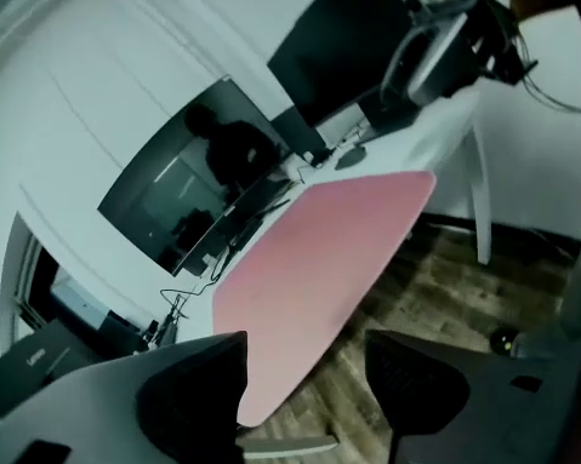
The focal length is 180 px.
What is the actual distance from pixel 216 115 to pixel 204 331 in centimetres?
62.4

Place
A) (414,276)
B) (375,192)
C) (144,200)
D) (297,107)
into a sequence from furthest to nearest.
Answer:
(414,276)
(297,107)
(144,200)
(375,192)

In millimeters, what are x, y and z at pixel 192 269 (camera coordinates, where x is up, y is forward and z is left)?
(-147, 692, 399)

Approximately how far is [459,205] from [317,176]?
2.664 feet

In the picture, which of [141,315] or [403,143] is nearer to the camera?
[403,143]

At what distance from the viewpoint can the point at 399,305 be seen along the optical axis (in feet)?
2.665

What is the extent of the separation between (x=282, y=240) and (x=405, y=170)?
0.941ft

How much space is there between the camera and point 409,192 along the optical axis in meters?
0.225

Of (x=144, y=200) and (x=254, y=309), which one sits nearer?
(x=254, y=309)

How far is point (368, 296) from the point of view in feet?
3.257

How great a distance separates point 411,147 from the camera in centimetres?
32.1

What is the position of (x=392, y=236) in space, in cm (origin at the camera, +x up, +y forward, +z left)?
(-0.4, 19.6, -11.9)

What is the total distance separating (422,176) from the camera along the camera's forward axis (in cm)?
22.7

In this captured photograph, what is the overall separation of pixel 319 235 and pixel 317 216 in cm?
7.2

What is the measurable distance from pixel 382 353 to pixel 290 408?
3.855 feet

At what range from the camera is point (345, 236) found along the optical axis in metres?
0.260

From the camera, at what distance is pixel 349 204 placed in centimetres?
31.7

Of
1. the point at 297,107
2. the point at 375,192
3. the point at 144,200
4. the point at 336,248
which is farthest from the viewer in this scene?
the point at 297,107

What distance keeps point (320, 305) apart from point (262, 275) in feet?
0.587

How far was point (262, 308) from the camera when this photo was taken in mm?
277

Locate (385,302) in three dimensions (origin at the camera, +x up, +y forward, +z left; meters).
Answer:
(-0.386, 0.888, -0.520)

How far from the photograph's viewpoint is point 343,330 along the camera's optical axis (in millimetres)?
941
